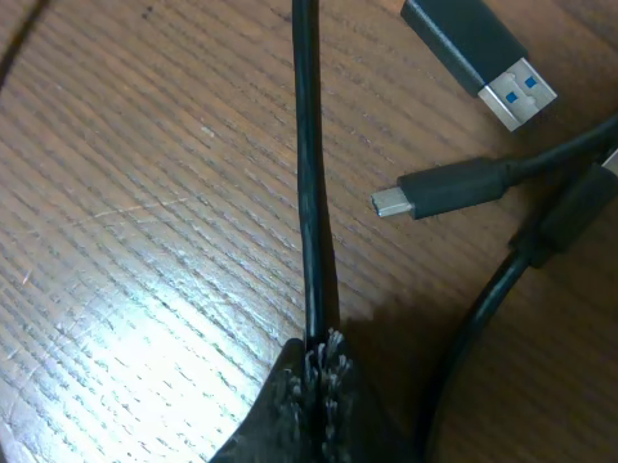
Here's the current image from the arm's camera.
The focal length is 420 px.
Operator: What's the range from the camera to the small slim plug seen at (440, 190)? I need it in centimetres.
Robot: 9.4 cm from the camera.
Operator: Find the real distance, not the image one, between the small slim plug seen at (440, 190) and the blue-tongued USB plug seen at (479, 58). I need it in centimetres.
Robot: 3.1 cm
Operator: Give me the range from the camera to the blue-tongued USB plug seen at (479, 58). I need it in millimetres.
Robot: About 92 mm from the camera.
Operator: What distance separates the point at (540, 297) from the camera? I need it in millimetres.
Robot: Close to 94 mm.
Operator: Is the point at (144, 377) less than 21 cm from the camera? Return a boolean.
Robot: true
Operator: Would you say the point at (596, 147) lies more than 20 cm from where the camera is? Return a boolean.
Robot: false
